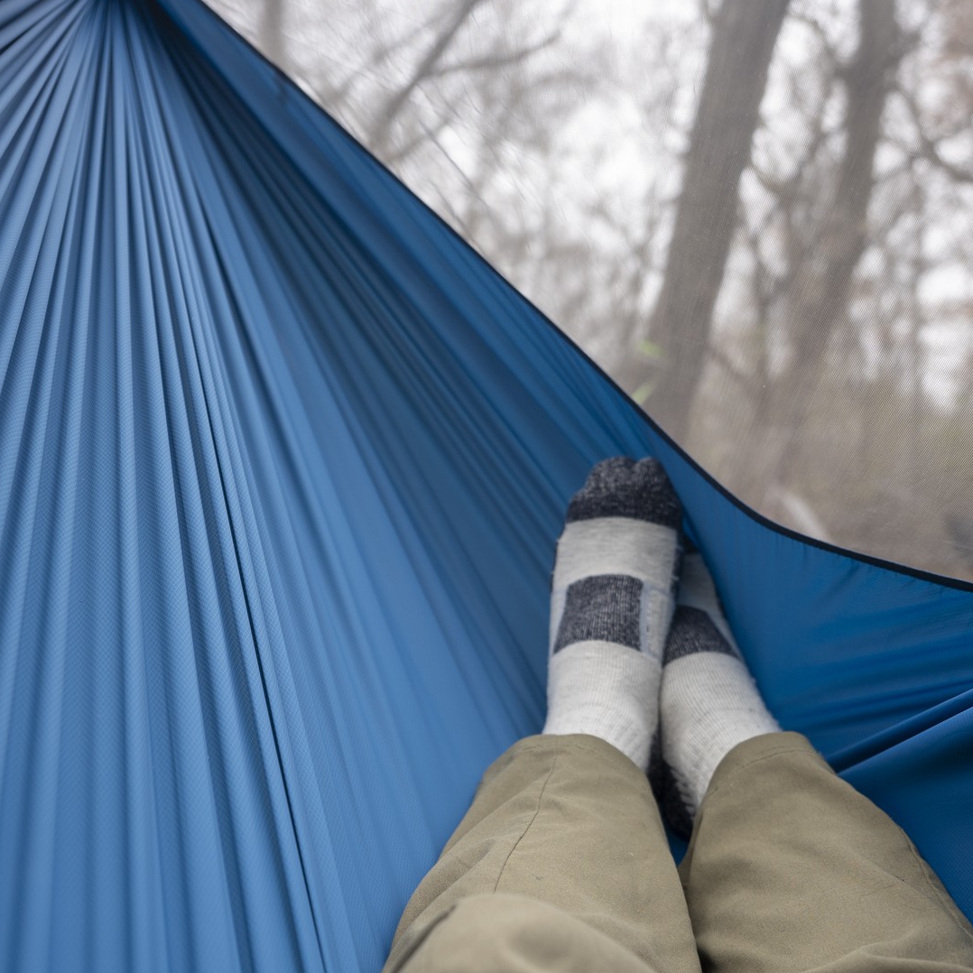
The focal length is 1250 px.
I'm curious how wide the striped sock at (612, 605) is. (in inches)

approx. 4 inches

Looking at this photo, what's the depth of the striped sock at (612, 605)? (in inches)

approx. 38 inches

